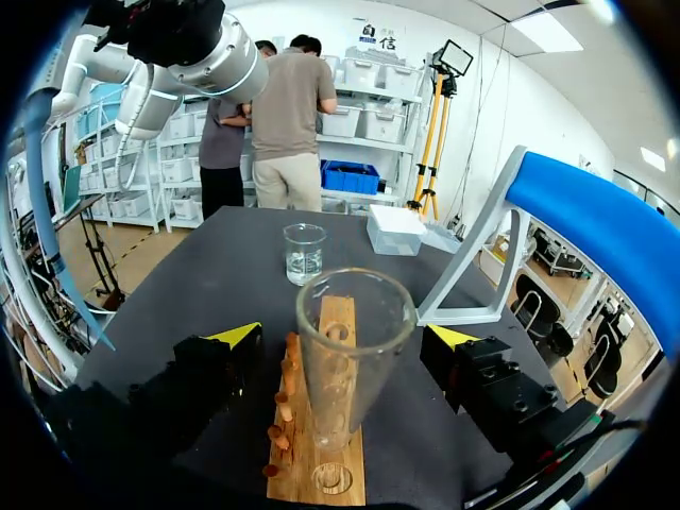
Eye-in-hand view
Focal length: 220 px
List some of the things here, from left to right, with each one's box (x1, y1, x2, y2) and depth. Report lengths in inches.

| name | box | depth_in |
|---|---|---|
| white storage bin | [162, 158, 192, 183] | 61.0 |
| white storage bin | [168, 115, 194, 139] | 55.4 |
| white storage bin | [171, 198, 197, 220] | 70.9 |
| white storage bin | [193, 112, 207, 136] | 54.9 |
| white storage bin | [240, 154, 253, 183] | 63.7 |
| clear glass cup | [284, 223, 326, 286] | 12.3 |
| white storage bin | [322, 105, 362, 137] | 55.3 |
| blue plastic crate | [322, 160, 379, 194] | 63.0 |
| white metal shelf | [335, 84, 423, 104] | 52.7 |
| white storage bin | [344, 58, 380, 87] | 51.0 |
| white storage bin | [363, 109, 406, 143] | 56.3 |
| white storage bin | [367, 204, 426, 256] | 17.3 |
| white storage bin | [386, 65, 422, 96] | 50.9 |
| yellow tripod | [407, 73, 452, 220] | 75.2 |

